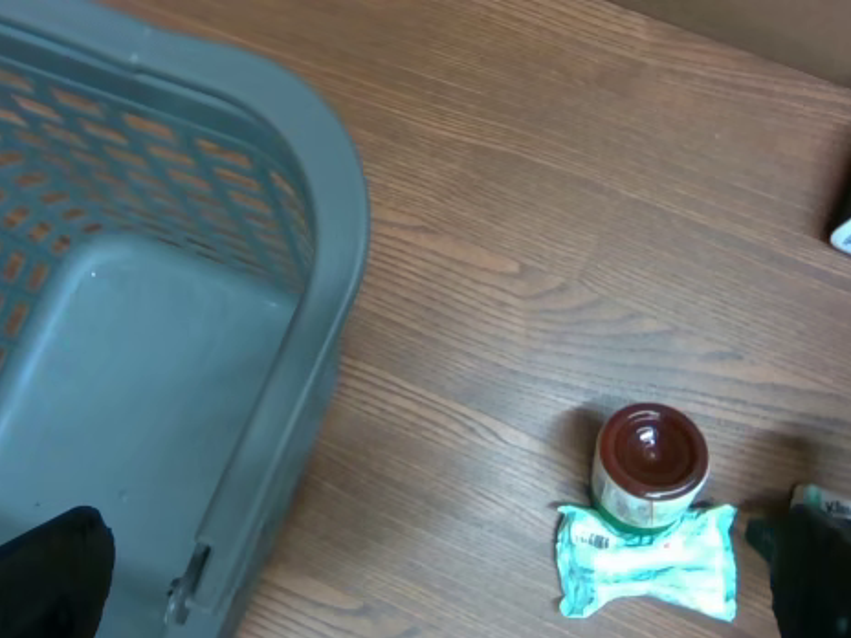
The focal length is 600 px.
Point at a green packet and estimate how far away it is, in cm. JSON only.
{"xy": [672, 565], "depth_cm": 40.9}
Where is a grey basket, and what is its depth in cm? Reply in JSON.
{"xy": [101, 209], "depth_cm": 41.5}
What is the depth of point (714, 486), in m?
0.446
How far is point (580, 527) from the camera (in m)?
0.420
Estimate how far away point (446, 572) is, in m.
0.439
